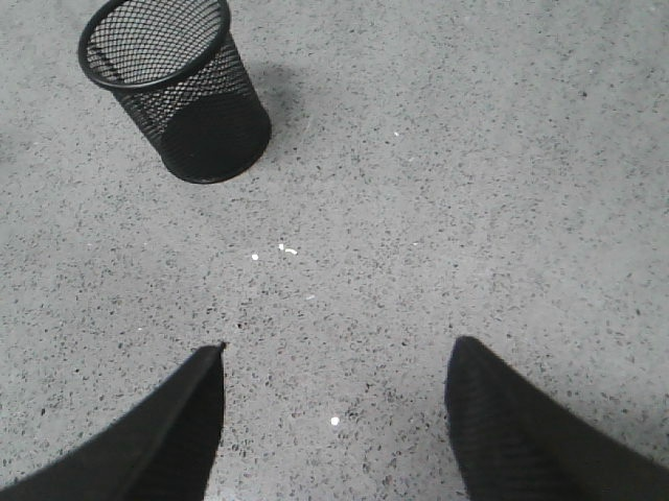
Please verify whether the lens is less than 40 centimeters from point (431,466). yes
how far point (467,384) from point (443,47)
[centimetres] approx. 33 centimeters
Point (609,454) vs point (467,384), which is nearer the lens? point (609,454)
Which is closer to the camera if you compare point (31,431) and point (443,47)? point (31,431)
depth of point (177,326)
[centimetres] approx. 31 centimeters
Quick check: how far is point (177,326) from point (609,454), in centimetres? approx. 27 centimeters
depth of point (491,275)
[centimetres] approx. 29 centimeters
